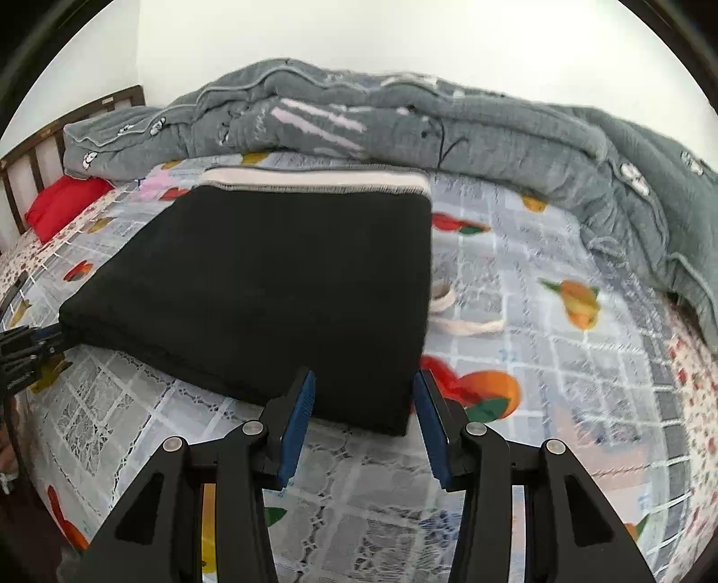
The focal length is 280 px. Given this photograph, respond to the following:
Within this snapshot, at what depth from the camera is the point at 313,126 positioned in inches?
14.37

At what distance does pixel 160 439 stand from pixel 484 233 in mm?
373

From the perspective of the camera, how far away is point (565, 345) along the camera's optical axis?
0.183 metres

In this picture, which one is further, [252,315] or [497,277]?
[497,277]

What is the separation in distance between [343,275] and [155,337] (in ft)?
0.430

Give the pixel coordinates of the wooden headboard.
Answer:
(27, 166)

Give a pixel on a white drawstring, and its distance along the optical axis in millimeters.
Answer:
[462,323], 205 millimeters

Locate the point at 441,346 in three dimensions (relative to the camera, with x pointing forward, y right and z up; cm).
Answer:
(19.0, 5.5, -2.9)

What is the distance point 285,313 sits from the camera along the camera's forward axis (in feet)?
0.480

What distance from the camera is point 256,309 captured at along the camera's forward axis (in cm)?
14.8

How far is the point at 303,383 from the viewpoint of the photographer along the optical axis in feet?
0.334

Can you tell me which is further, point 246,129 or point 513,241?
point 246,129

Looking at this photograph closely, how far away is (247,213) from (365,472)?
22.3 centimetres

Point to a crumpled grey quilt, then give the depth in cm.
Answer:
(404, 121), 34.0 cm

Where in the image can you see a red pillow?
[63,206]

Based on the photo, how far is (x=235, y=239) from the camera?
0.196 meters

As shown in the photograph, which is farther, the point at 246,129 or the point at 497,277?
the point at 246,129

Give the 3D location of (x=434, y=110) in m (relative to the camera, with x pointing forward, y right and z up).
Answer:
(0.326, 0.103, 0.287)

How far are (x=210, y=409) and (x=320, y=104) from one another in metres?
0.460

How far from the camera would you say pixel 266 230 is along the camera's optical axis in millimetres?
205

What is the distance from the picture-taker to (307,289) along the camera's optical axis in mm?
158
